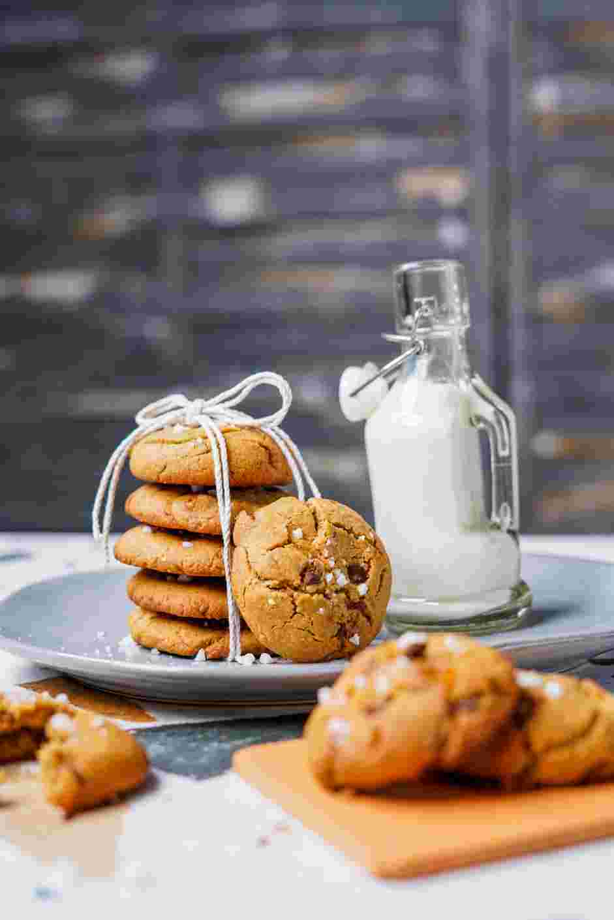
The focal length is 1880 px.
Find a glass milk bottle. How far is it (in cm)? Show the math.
Pixel: (445, 470)
Endpoints: (423, 263), (464, 630)
Size in the image = sqrt((464 - 423)^2 + (630 - 263)^2) = 369 px
True size: about 15.2 cm
Depth = focal length * true size / size in the image = 1880 * 15.2 / 369 = 77.4 cm
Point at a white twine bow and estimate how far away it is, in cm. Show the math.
Pixel: (219, 453)
Endpoints: (109, 558), (271, 374)
Size in the image = sqrt((271 - 109)^2 + (558 - 374)^2) = 245 px
True size: about 10.0 cm
Depth = focal length * true size / size in the image = 1880 * 10.0 / 245 = 76.7 cm
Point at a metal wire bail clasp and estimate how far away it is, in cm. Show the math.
Pixel: (402, 340)
Endpoints: (356, 396), (434, 298)
Size in the image = sqrt((434 - 356)^2 + (396 - 298)^2) = 125 px
True size: about 5.2 cm
Depth = focal length * true size / size in the image = 1880 * 5.2 / 125 = 78.2 cm
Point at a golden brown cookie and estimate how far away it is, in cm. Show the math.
Pixel: (410, 710)
Endpoints: (308, 756), (511, 664)
Size in the image = sqrt((511 - 308)^2 + (756 - 664)^2) = 223 px
True size: about 6.6 cm
Depth = focal length * true size / size in the image = 1880 * 6.6 / 223 = 55.6 cm
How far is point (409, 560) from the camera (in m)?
0.766
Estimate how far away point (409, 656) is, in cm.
56.8
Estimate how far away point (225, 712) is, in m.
0.672
